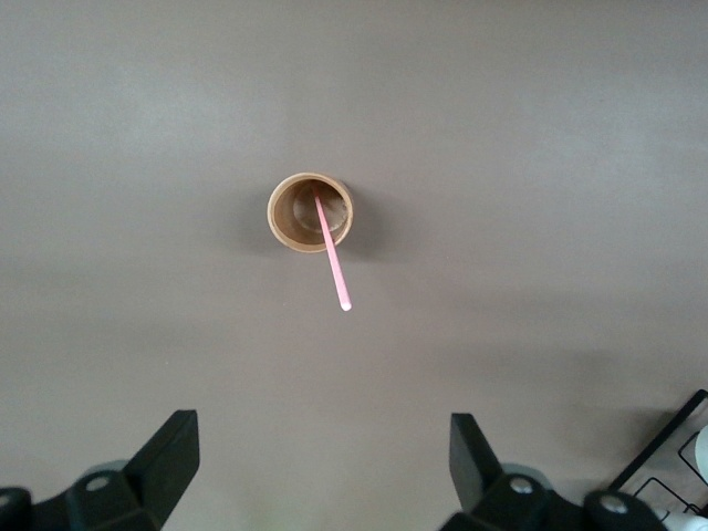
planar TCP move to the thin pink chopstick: 0.002m right, 0.015m up
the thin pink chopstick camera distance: 0.356m
